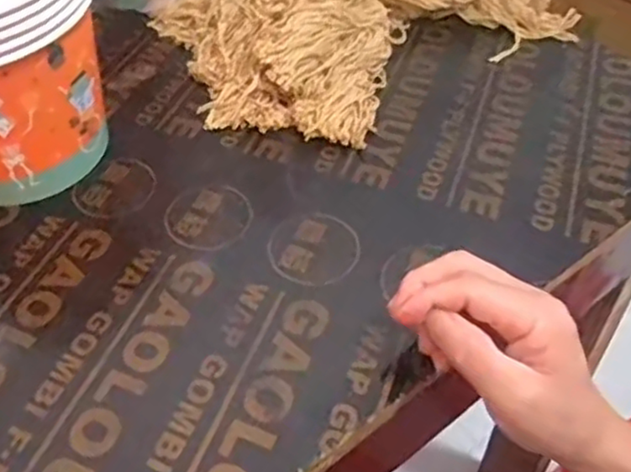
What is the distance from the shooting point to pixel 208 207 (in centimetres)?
49.0

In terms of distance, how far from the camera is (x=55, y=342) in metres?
0.419

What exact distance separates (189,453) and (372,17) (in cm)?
40.7

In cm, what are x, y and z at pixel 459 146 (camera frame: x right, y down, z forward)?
(11.4, -7.3, 53.0)

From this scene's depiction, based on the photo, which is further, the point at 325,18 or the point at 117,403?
the point at 325,18

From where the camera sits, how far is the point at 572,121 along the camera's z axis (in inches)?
21.36

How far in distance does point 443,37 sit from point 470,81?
7.1cm

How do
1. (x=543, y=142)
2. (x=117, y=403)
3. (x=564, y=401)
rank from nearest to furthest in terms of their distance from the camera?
(x=564, y=401) → (x=117, y=403) → (x=543, y=142)

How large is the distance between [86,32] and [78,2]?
0.023 metres

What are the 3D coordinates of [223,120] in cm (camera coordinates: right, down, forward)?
(-7.8, -9.7, 54.4)

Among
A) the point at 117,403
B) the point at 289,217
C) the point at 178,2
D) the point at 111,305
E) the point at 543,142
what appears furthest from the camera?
the point at 178,2

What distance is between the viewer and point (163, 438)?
0.380m

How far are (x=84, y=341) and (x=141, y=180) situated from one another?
14.3 centimetres

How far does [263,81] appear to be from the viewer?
536 millimetres

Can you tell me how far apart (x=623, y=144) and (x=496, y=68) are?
0.129 meters

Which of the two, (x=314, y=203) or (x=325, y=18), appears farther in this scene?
(x=325, y=18)

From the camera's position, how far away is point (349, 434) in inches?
15.06

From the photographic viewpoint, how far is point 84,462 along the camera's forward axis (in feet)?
1.214

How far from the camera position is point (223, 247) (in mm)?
467

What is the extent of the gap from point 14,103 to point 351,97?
0.261 metres

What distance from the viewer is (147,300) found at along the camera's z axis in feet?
1.440

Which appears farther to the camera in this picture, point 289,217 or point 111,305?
point 289,217

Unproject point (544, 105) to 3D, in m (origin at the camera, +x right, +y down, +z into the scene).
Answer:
(0.190, -0.111, 0.557)
